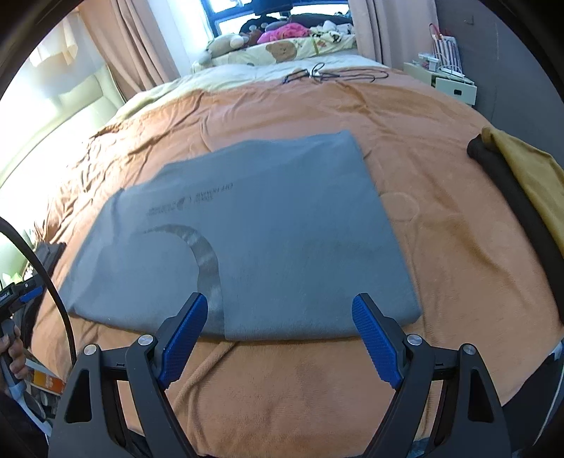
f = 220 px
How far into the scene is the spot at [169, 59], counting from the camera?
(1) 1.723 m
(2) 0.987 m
(2) 0.987 m
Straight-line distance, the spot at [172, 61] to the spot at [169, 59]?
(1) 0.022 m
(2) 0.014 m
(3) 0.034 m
(3) 0.034 m
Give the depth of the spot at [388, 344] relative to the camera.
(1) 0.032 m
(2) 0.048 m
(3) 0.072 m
(3) 0.072 m
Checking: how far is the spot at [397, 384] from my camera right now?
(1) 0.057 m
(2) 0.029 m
(1) 0.057 m
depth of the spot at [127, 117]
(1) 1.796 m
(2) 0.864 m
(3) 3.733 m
(2) 0.864 m
